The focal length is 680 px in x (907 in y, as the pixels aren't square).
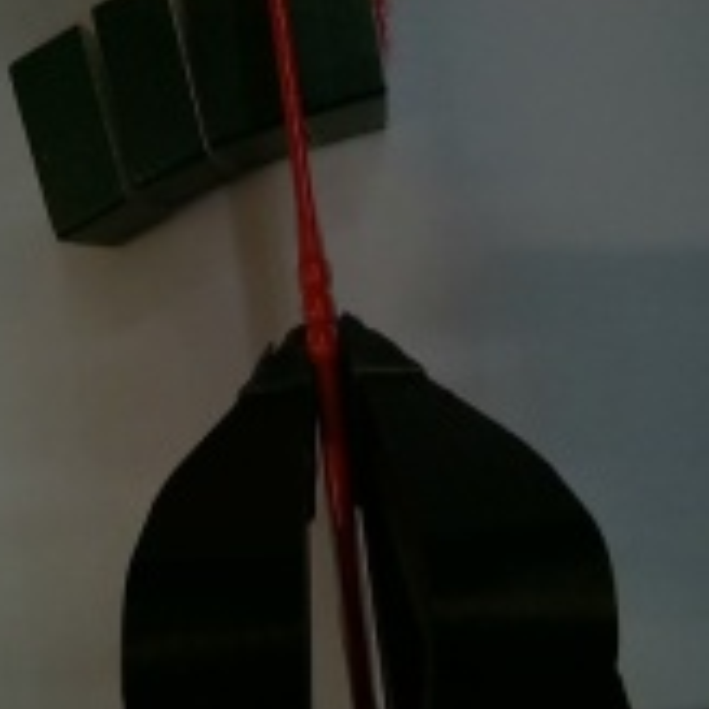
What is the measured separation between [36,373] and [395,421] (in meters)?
0.151

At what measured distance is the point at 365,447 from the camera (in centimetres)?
10.3

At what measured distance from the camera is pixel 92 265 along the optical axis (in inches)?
8.01

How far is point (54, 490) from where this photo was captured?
208mm

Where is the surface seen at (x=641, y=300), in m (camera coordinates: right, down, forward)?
(0.080, -0.011, 0.193)

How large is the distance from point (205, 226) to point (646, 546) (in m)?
0.143

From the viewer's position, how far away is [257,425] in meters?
0.098

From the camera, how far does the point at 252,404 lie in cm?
10.4

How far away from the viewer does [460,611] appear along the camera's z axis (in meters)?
0.074

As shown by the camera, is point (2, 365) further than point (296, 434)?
Yes

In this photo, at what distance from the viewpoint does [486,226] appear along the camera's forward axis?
0.195m

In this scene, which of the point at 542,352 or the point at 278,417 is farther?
the point at 542,352

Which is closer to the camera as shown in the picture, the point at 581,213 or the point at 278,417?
the point at 278,417

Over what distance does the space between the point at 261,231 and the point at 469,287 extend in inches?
2.43

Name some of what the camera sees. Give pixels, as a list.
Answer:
- blade (283, 45)

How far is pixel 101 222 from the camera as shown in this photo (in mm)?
170

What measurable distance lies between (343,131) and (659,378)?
0.332ft

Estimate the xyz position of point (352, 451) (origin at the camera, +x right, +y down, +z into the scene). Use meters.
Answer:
(-0.001, 0.012, 0.114)
